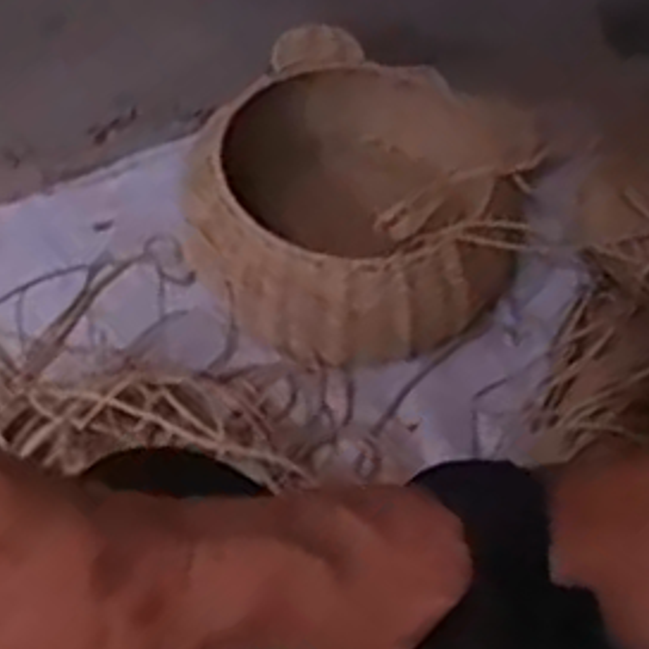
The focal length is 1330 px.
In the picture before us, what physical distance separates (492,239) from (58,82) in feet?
1.677

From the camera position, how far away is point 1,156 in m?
1.439

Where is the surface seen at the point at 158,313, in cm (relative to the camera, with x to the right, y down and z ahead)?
(-15.9, -1.0, 128.7)

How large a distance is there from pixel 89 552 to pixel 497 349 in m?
1.019

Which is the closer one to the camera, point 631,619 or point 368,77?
point 631,619

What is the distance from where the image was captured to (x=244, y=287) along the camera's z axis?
4.060 ft

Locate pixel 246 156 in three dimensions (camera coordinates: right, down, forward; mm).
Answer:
(-86, -186, 1487)

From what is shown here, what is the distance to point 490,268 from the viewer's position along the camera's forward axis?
1.270m

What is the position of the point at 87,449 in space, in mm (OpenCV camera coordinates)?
(-199, 105, 1128)

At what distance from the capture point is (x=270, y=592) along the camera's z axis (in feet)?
1.045

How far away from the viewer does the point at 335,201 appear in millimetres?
1532

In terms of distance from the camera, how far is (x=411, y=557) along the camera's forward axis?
0.333 metres

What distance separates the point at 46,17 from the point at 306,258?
0.401 meters

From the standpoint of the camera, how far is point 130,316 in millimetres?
1278

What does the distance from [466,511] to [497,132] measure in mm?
1048

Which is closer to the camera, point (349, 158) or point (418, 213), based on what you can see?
point (418, 213)

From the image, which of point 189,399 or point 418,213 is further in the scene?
point 418,213

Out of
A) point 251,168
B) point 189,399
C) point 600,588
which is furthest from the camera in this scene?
point 251,168

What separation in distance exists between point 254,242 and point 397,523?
89.6 centimetres

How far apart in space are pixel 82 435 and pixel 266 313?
0.223 meters

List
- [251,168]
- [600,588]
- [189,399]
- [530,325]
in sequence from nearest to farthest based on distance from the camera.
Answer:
1. [600,588]
2. [189,399]
3. [530,325]
4. [251,168]

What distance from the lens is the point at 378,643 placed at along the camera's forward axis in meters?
0.344

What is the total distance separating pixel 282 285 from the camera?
1222mm
